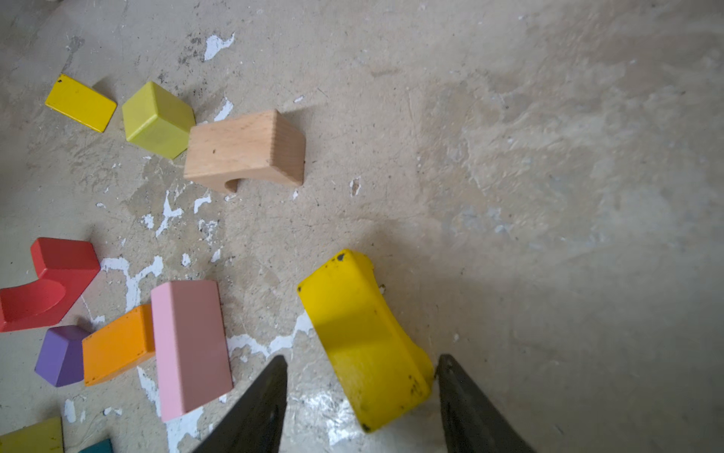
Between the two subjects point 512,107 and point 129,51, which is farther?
point 129,51

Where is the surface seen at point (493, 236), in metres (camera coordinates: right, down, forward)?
(0.059, 0.005, 0.114)

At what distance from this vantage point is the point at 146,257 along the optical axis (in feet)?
0.610

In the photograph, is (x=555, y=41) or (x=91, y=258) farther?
(x=91, y=258)

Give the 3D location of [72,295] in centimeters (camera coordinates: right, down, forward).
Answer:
(-22.5, 5.1, 19.8)

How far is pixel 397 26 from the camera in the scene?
149mm

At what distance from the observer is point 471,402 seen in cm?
6.9

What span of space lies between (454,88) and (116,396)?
0.919ft

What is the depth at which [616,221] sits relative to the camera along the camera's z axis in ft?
0.330

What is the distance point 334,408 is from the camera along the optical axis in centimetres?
12.4

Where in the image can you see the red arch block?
[47, 282]

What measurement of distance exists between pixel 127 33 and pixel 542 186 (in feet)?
1.232

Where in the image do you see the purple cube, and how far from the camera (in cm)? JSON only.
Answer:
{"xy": [60, 355], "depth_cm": 17.4}

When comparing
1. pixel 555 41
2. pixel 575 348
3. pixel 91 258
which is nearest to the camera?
pixel 575 348

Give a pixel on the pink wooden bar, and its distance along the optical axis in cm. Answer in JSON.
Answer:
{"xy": [187, 344], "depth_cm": 13.2}

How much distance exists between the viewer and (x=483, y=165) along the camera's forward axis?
0.120m

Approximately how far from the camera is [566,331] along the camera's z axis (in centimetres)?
10.0

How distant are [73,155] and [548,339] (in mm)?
391

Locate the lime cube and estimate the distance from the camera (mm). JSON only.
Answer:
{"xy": [157, 119], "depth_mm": 164}

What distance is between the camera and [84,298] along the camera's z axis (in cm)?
20.1

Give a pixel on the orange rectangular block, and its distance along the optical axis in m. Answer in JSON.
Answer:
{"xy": [117, 344], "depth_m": 0.161}

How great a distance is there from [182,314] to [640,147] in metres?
0.223

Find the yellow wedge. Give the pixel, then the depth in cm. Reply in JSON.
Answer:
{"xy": [80, 103], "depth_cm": 22.3}
